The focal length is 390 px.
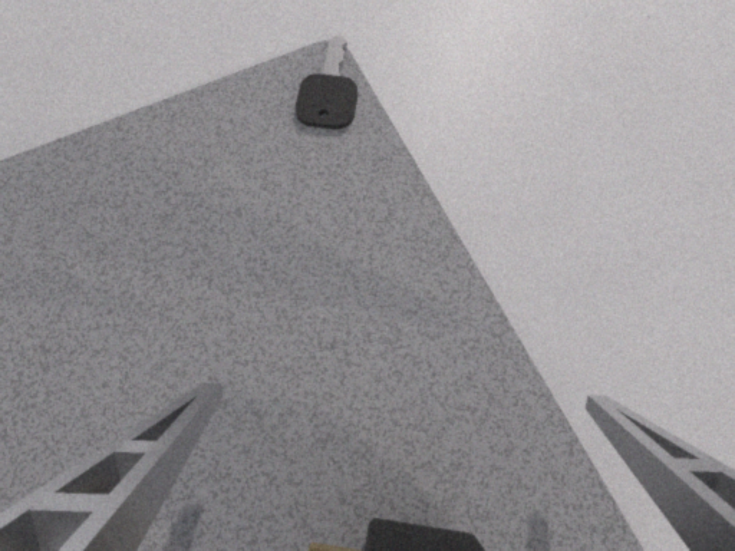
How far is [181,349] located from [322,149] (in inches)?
3.60

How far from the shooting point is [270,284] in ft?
0.459

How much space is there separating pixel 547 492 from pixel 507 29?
18.9 cm

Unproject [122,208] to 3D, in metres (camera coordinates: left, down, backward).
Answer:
(0.094, -0.026, -0.148)

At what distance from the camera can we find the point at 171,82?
0.168m

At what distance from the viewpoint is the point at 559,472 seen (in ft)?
0.403

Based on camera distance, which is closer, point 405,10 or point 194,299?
point 194,299

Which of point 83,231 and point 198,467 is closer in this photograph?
point 198,467

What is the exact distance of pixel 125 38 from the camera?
0.175m

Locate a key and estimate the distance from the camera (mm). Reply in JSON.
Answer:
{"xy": [328, 92], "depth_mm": 160}

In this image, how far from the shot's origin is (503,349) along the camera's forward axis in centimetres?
13.4

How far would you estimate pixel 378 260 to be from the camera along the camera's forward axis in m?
0.143

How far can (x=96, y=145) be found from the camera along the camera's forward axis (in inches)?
6.15

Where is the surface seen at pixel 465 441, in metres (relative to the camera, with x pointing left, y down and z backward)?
(-0.032, 0.054, -0.125)

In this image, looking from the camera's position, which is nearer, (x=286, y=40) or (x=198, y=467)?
(x=198, y=467)

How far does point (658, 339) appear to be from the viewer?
0.137 m

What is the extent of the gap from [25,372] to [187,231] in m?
0.070

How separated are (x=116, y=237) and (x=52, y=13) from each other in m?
0.123
